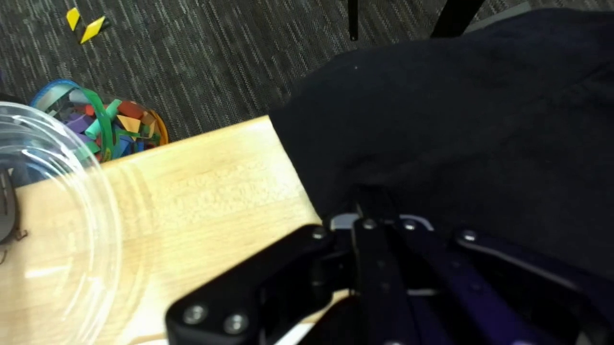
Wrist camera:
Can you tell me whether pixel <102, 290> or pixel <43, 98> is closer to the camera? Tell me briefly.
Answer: Going with pixel <102, 290>.
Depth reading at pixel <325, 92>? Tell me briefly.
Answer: Depth: 21.0 centimeters.
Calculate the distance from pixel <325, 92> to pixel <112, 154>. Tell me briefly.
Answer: Estimated: 107.8 centimeters.
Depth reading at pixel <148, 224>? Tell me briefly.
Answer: 22.8 centimeters, roughly.
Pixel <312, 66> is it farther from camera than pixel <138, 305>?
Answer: Yes
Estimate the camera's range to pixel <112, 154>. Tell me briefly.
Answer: Depth: 109.3 centimeters.
